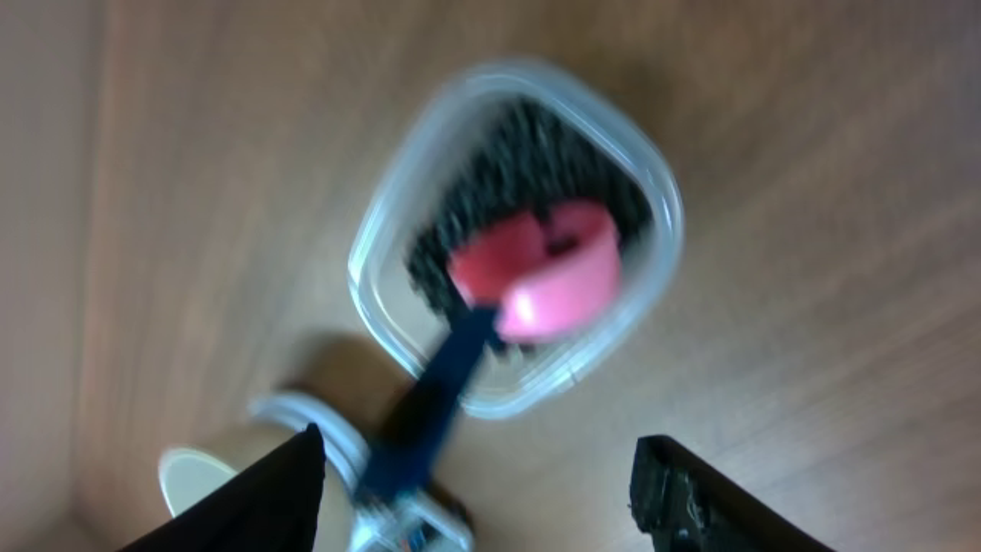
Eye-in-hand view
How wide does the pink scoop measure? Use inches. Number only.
2.7
